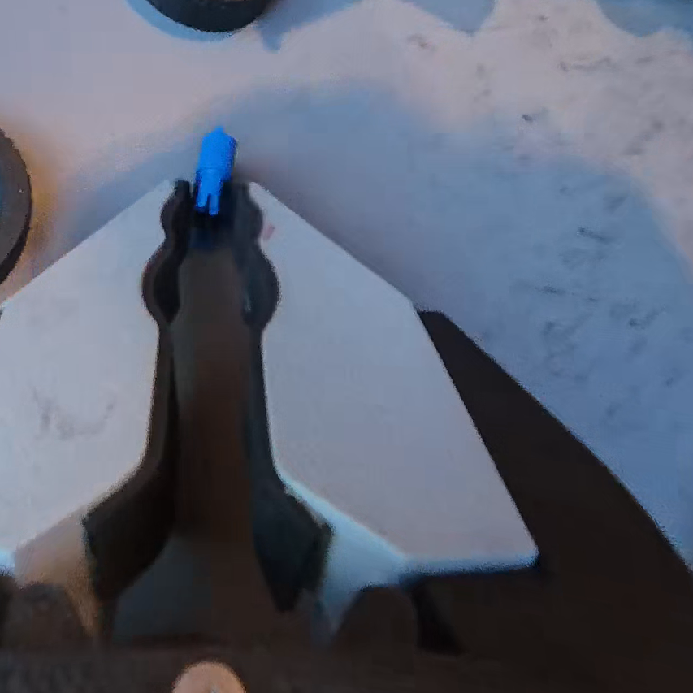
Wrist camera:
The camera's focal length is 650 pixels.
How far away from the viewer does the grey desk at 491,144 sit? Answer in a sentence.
Seen from the camera, the grey desk at 491,144 lies at a depth of 20.4 centimeters.
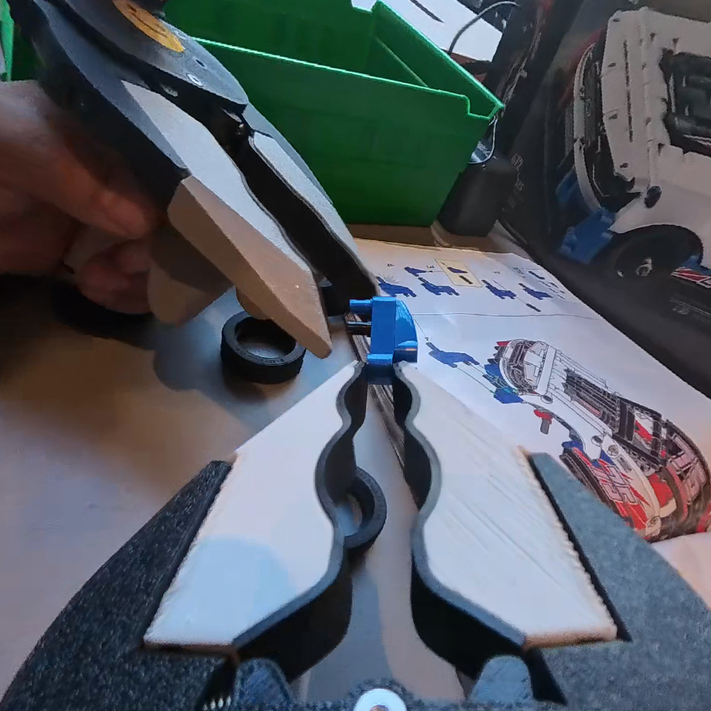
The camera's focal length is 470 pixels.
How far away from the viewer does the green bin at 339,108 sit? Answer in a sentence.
Seen from the camera, the green bin at 339,108 lies at a depth of 31.0 centimeters.
